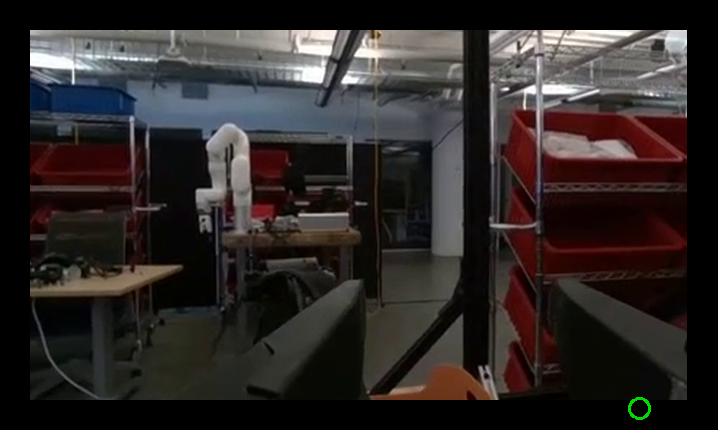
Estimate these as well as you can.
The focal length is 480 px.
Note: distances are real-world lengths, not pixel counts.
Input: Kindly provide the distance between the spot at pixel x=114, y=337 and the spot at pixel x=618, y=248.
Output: Approx. 263 cm
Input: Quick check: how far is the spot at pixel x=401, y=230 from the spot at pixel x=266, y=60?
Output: Approx. 223 cm
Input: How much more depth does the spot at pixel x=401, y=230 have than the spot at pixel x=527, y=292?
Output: Approx. 353 cm
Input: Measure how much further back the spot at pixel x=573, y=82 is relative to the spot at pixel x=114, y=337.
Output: Approx. 150 cm
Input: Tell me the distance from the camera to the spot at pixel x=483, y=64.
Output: Approx. 76 cm
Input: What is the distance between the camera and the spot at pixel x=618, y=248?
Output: Approx. 157 cm
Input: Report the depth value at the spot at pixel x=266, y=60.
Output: Approx. 470 cm
